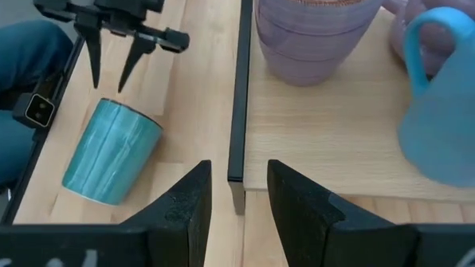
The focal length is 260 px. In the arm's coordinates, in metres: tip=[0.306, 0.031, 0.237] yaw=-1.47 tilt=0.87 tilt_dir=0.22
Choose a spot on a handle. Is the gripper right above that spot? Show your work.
Handle: pixel (445, 16)
Going straight down, the gripper lands at: (252, 233)
Error right in the picture ≈ 0.125 m
Error up in the picture ≈ 0.096 m
Picture right, in the arm's axes = (cos(yaw), sin(yaw)) = (cos(-1.47), sin(-1.47)) = (0.101, -0.995)
Picture up, in the arm's axes = (-sin(yaw), cos(yaw)) = (0.995, 0.101)
Move = error right × picture right + error up × picture up = 0.125 × (0.101, -0.995) + 0.096 × (0.995, 0.101) = (0.108, -0.115) m
Goal = tip + move = (0.306, 0.031) + (0.108, -0.115) = (0.414, -0.084) m
Distance to move = √(0.108² + (-0.115)²) = 0.158 m
Lined up (within 0.02 m)? 0.158 ≥ 0.02, so no
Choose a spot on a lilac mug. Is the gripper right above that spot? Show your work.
Lilac mug: pixel (314, 14)
Going straight down, the gripper lands at: (252, 233)
Error right in the picture ≈ 0.049 m
Error up in the picture ≈ 0.103 m
Picture right, in the arm's axes = (cos(yaw), sin(yaw)) = (cos(-1.47), sin(-1.47)) = (0.101, -0.995)
Picture up, in the arm's axes = (-sin(yaw), cos(yaw)) = (0.995, 0.101)
Move = error right × picture right + error up × picture up = 0.049 × (0.101, -0.995) + 0.103 × (0.995, 0.101) = (0.107, -0.038) m
Goal = tip + move = (0.306, 0.031) + (0.107, -0.038) = (0.413, -0.007) m
Distance to move = √(0.107² + (-0.038)²) = 0.114 m
Lined up (within 0.02 m)? 0.114 ≥ 0.02, so no
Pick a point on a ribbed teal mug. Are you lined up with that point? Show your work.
Ribbed teal mug: pixel (121, 135)
Going straight down, the gripper lands at: (252, 233)
Error right in the picture ≈ -0.150 m
Error up in the picture ≈ 0.103 m
Picture right, in the arm's axes = (cos(yaw), sin(yaw)) = (cos(-1.47), sin(-1.47)) = (0.101, -0.995)
Picture up, in the arm's axes = (-sin(yaw), cos(yaw)) = (0.995, 0.101)
Move = error right × picture right + error up × picture up = -0.150 × (0.101, -0.995) + 0.103 × (0.995, 0.101) = (0.087, 0.160) m
Goal = tip + move = (0.306, 0.031) + (0.087, 0.160) = (0.393, 0.191) m
Distance to move = √(0.087² + 0.160²) = 0.182 m
Lined up (within 0.02 m)? 0.182 ≥ 0.02, so no
